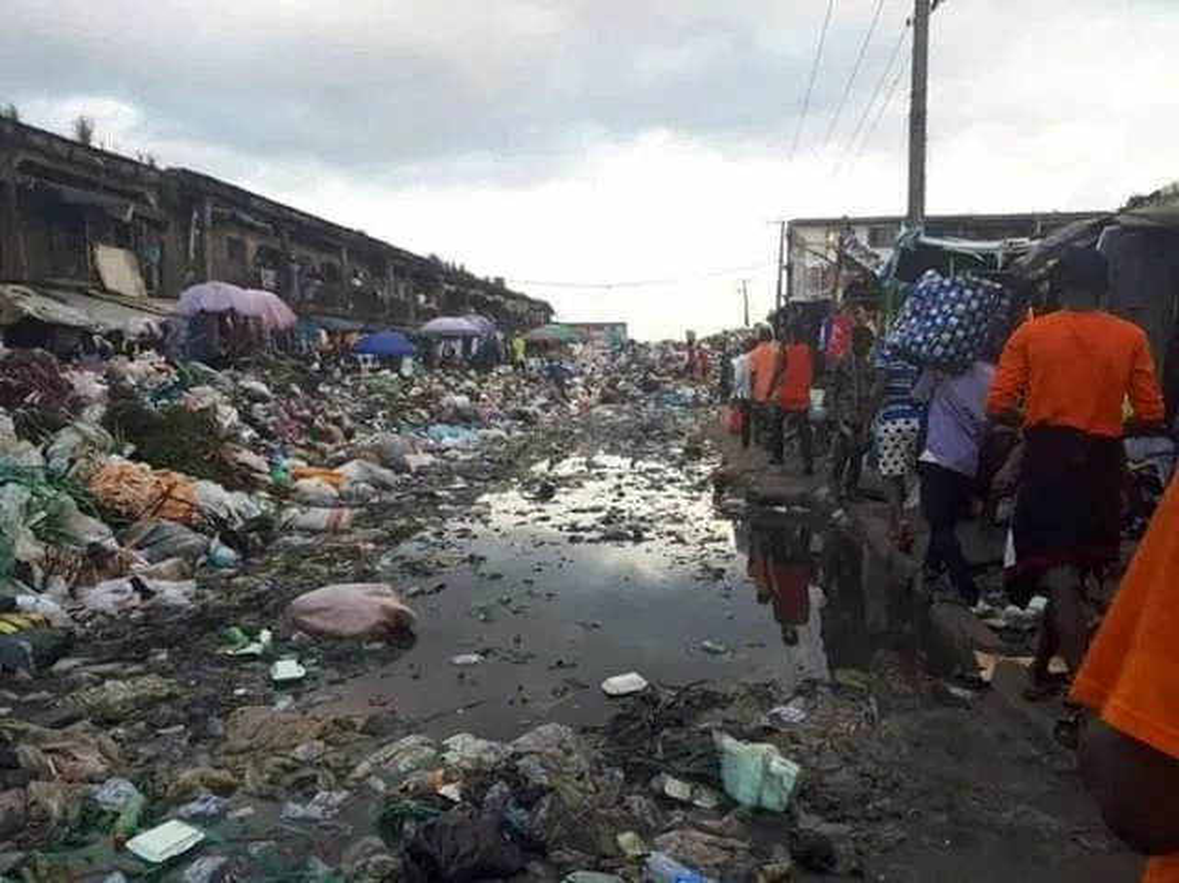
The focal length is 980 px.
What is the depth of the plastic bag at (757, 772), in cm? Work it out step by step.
Edges: (719, 772), (800, 772)
Physical size: about 29.5 cm
Apparent size = 800 - 719 = 81 px
Distance from the camera = focal length * physical size / apparent size = 980 * 29.5 / 81 = 356.9 cm
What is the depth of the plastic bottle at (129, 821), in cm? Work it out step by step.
Edges: (140, 791), (117, 845)
Physical size: about 20.2 cm
Apparent size = sqrt((140 - 117)^2 + (845 - 791)^2) = 59 px
Distance from the camera = focal length * physical size / apparent size = 980 * 20.2 / 59 = 335.5 cm
